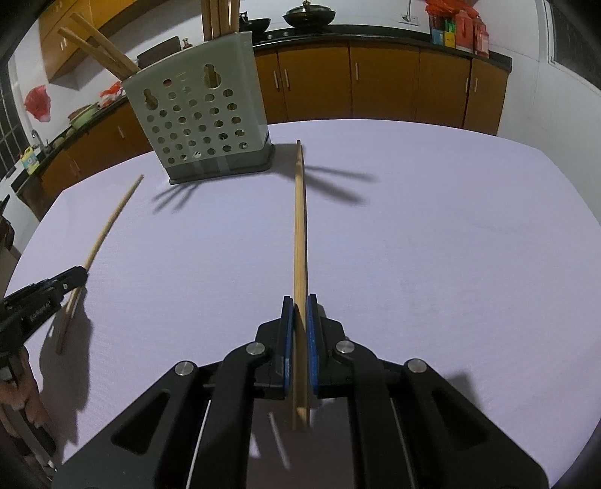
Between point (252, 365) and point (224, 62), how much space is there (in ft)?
0.684

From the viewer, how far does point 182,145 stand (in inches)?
8.17

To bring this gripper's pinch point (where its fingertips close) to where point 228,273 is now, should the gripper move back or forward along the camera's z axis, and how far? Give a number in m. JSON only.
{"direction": "forward", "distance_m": 0.028}

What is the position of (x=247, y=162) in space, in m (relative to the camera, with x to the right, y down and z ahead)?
(-0.055, -0.085, 0.228)

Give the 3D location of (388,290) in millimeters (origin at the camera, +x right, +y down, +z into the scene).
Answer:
(54, 29, 135)

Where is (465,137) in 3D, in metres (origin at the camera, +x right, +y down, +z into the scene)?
(0.254, -0.165, 0.261)

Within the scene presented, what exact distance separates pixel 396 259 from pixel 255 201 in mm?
128

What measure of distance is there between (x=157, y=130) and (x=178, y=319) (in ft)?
0.632

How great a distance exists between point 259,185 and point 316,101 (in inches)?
47.39

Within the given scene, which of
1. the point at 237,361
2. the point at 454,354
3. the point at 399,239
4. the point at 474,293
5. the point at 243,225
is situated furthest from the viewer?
the point at 243,225

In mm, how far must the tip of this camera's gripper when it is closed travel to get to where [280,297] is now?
19

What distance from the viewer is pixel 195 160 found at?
0.224m

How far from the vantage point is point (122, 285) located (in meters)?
0.159

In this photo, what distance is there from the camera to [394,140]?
253 millimetres

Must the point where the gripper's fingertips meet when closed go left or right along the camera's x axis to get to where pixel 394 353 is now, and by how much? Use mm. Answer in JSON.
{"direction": "right", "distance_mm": 51}

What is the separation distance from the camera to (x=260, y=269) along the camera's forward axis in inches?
6.13

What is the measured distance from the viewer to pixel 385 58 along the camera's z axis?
906 mm

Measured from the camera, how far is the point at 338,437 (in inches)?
3.32

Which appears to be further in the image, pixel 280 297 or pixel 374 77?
pixel 374 77

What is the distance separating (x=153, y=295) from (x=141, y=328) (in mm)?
29

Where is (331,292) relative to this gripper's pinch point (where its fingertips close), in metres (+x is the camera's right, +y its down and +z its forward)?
(0.018, -0.007, 0.010)

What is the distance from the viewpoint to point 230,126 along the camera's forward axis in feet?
0.635

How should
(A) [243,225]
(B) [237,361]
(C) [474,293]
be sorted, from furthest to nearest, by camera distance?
(A) [243,225], (C) [474,293], (B) [237,361]

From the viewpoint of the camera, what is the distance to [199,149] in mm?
214

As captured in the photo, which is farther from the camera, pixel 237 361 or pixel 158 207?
pixel 158 207

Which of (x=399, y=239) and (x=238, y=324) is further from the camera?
(x=399, y=239)

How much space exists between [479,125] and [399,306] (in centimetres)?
180.5
